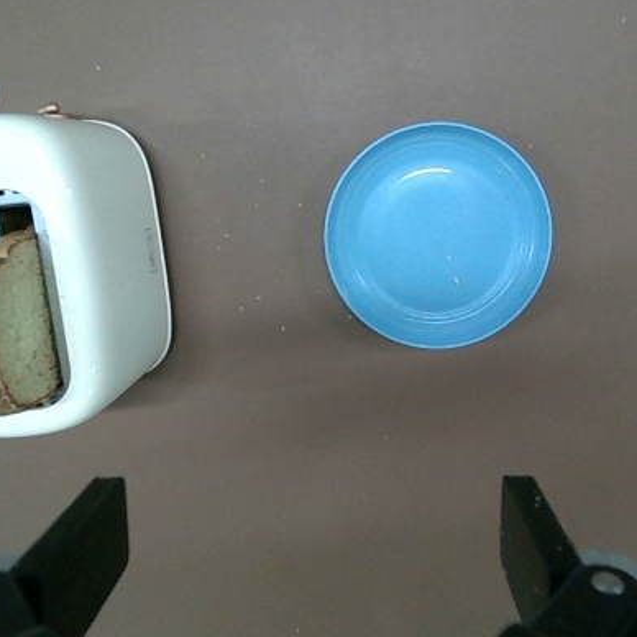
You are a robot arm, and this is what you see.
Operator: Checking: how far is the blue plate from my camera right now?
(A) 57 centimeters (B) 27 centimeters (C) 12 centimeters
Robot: A
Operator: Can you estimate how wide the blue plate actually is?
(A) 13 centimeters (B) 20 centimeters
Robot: B
